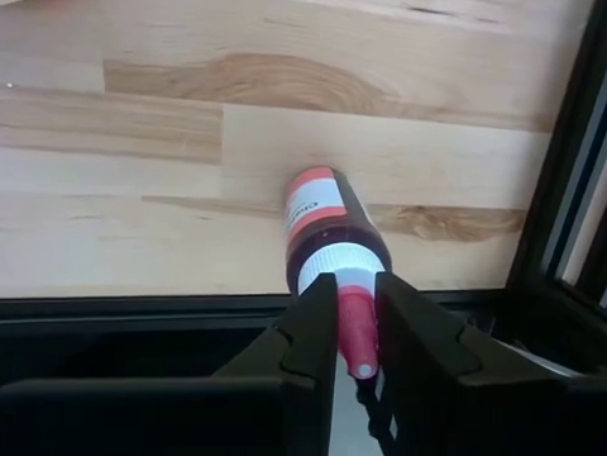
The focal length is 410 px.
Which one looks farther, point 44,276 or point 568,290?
point 568,290

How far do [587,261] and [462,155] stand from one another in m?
0.12

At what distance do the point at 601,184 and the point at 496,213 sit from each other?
62mm

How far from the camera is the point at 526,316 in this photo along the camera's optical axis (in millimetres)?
241

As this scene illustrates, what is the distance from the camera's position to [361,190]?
0.720 ft

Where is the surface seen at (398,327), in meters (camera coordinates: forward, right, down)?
(0.083, 0.019, 0.020)

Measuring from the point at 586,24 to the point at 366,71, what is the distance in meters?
0.12

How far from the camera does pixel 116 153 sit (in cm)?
18.8

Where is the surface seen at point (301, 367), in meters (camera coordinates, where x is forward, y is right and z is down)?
(0.061, 0.000, 0.021)

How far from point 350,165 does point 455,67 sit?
0.07 meters

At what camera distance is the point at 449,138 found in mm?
216

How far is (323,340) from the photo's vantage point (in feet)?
0.23

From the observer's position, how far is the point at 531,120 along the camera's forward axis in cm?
22.0

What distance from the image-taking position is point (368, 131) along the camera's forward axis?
20.6 cm

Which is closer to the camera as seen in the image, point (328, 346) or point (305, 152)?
point (328, 346)

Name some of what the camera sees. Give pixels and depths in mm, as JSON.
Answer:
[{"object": "small red bottle", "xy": [318, 228], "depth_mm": 135}]

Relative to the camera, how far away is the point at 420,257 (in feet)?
0.81

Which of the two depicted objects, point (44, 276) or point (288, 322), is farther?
point (44, 276)
